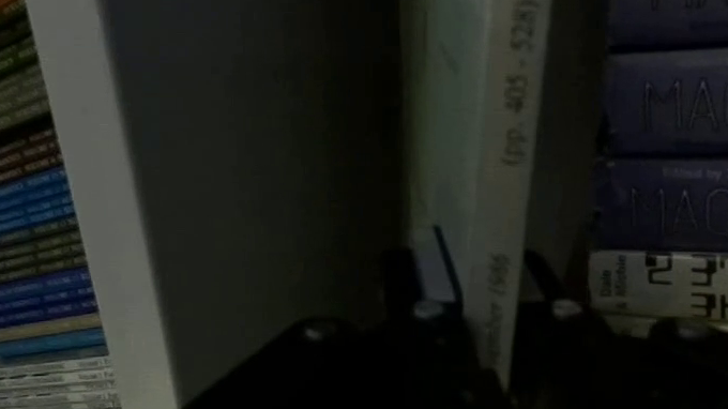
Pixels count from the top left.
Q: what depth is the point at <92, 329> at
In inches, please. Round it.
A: 16 in from the camera.
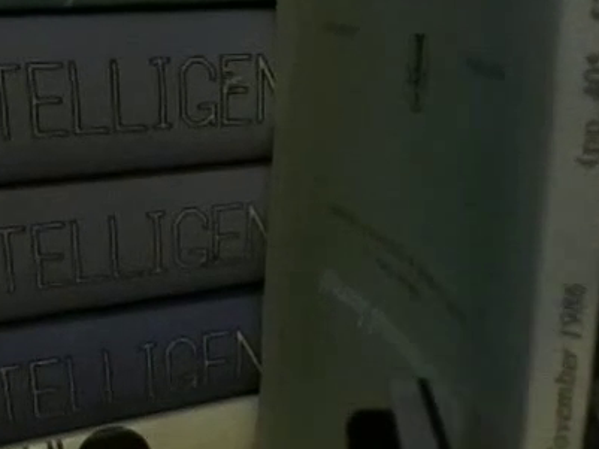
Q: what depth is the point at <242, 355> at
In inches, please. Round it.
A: 12 in from the camera.
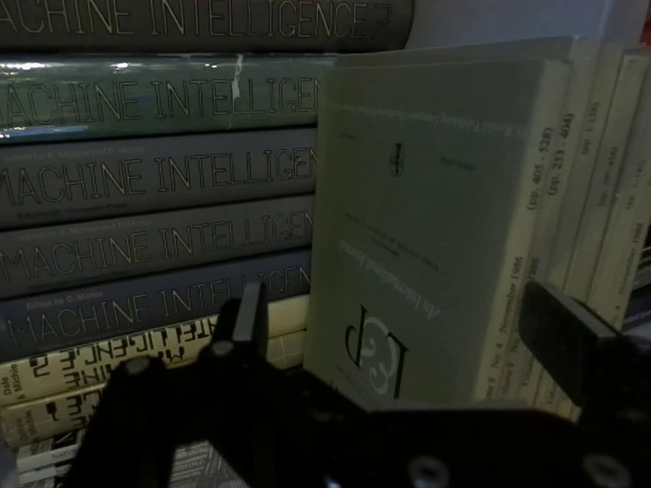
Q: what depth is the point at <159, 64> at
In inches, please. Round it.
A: 9 in from the camera.
